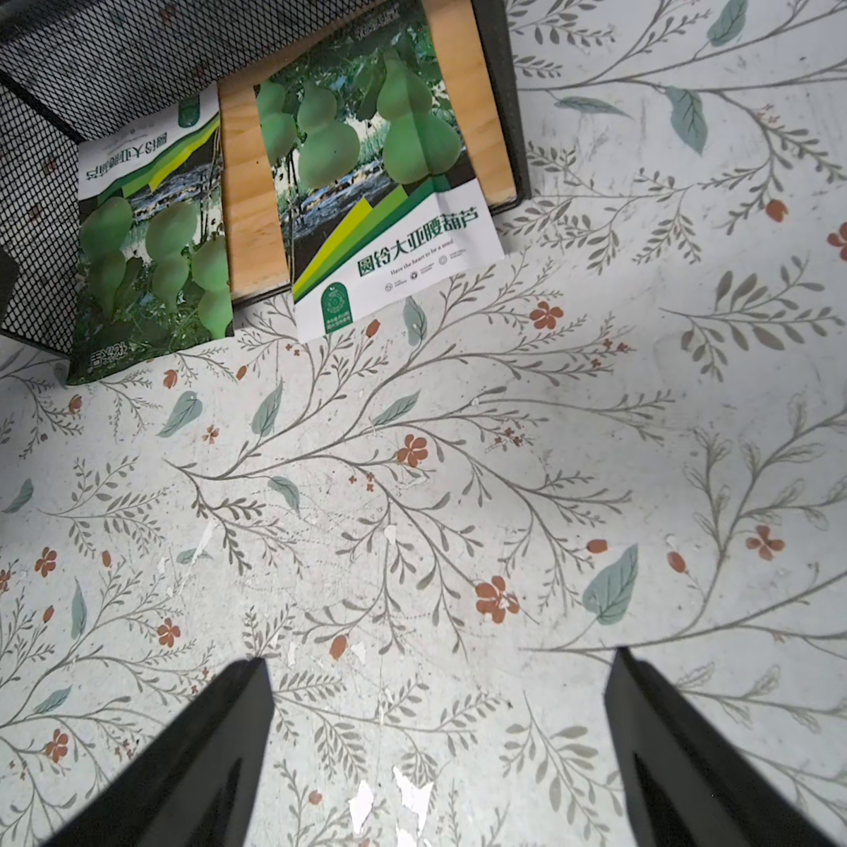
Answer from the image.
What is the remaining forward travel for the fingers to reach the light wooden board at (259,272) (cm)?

22.0 cm

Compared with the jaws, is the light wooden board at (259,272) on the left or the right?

left

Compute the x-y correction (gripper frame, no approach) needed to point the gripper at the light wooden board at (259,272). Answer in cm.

left by 11.0 cm / up by 3.4 cm

